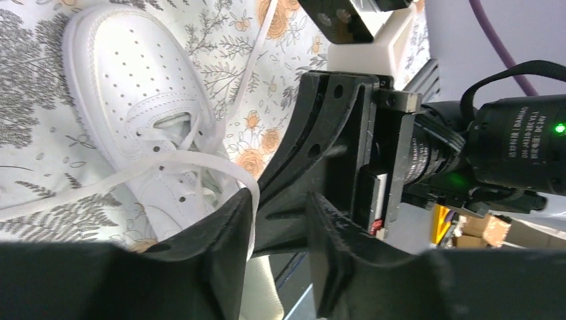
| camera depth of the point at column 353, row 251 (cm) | 7.3 |
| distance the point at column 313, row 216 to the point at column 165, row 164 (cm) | 11.7 |
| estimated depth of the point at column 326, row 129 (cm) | 15.1 |
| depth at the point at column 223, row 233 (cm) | 8.9 |
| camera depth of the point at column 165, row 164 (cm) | 19.3 |
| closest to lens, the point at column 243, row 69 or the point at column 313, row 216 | point at column 313, row 216 |
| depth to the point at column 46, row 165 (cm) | 21.3 |
